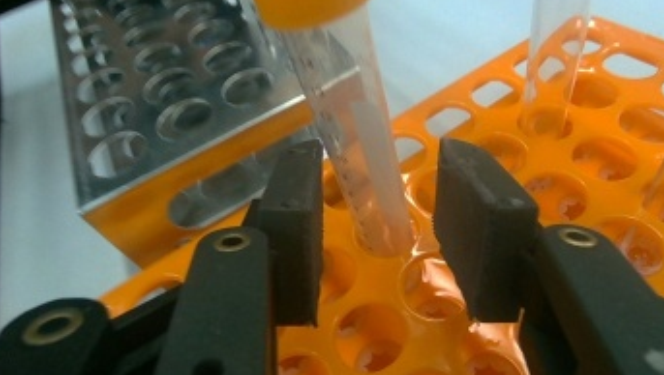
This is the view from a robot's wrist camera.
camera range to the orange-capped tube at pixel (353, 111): 3.3 inches.
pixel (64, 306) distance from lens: 2.4 inches.
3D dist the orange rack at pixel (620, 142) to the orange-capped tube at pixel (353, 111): 3.8 inches.
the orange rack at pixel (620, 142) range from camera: 5.0 inches.
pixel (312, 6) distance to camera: 2.5 inches.
